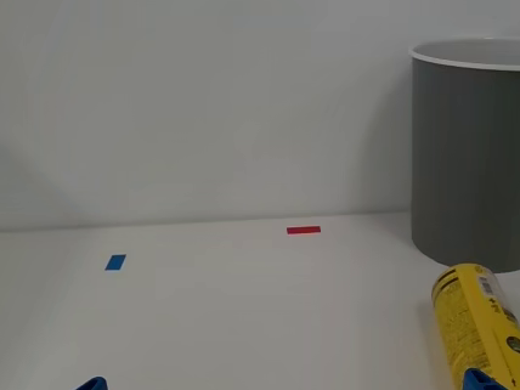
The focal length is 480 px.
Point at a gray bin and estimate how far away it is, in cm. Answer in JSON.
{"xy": [495, 147], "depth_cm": 46.5}
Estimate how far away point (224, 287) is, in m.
0.546
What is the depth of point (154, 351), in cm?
45.3
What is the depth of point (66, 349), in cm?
46.2
